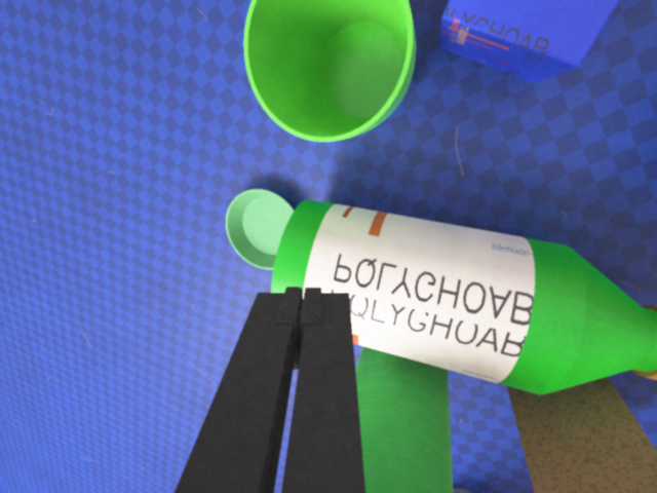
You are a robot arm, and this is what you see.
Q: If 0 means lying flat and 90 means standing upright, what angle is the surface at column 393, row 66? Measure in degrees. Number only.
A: 0
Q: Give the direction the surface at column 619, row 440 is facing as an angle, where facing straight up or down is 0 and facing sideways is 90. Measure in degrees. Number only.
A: 90
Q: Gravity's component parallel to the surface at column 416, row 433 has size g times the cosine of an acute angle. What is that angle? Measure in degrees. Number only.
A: 0
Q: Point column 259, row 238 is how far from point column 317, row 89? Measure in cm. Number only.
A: 10
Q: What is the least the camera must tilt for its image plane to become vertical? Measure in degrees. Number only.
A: 63
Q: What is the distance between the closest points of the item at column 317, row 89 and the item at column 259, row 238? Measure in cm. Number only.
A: 5
